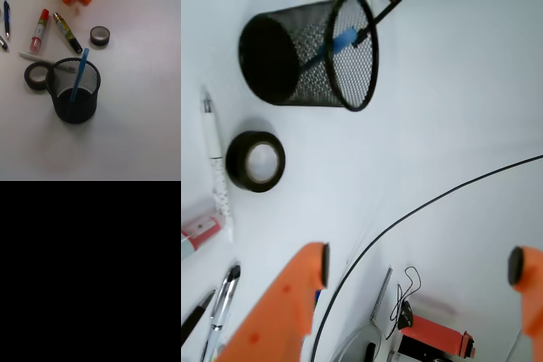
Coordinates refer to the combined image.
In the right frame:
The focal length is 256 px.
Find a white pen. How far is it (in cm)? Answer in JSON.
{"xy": [216, 162], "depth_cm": 22.6}
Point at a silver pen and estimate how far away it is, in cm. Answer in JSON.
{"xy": [222, 298], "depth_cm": 25.9}
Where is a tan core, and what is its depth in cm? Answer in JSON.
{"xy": [255, 160], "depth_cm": 25.4}
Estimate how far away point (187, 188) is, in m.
0.217
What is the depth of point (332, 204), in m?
0.425
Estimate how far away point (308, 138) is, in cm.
34.2
